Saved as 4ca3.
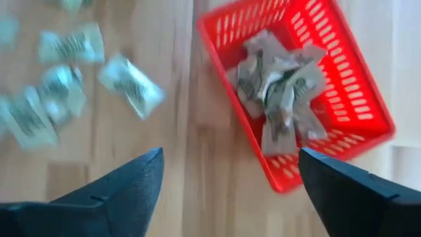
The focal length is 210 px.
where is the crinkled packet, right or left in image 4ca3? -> left
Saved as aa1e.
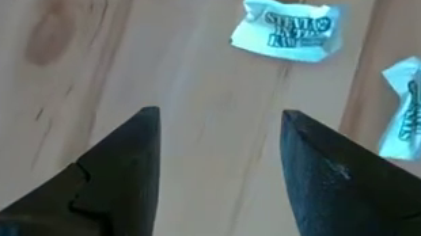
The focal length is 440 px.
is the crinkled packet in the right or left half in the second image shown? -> right
